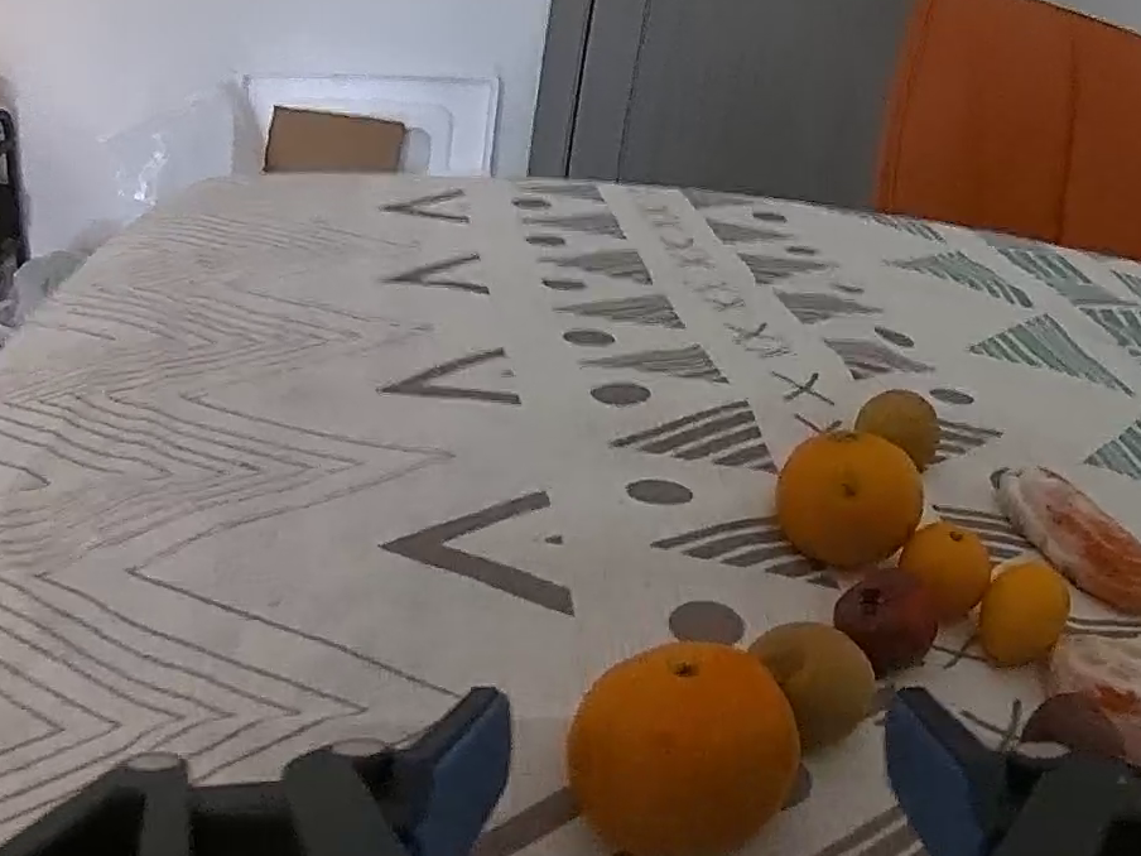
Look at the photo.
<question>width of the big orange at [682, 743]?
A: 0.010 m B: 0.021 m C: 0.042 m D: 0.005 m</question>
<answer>C</answer>
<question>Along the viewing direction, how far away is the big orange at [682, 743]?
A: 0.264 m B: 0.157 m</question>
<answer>B</answer>
